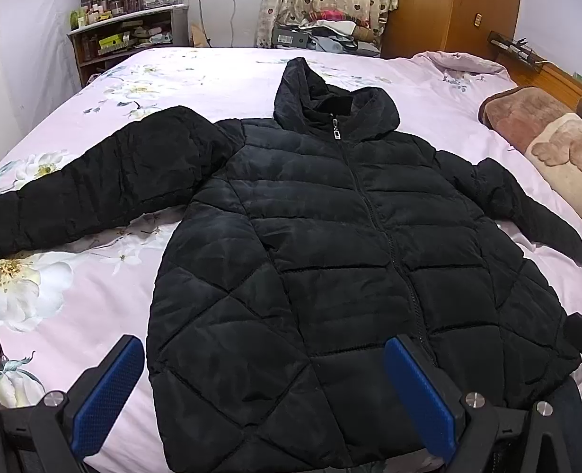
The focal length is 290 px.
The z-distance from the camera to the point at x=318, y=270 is 10 inches.
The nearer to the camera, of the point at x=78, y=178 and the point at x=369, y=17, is the point at x=78, y=178.
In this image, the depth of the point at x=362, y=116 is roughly 15 inches.
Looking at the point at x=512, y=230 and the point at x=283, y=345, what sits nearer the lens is the point at x=283, y=345.
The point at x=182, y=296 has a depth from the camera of 8 inches.
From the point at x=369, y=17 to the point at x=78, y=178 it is 82 inches.
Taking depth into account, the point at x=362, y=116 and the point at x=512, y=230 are 11 inches apart.
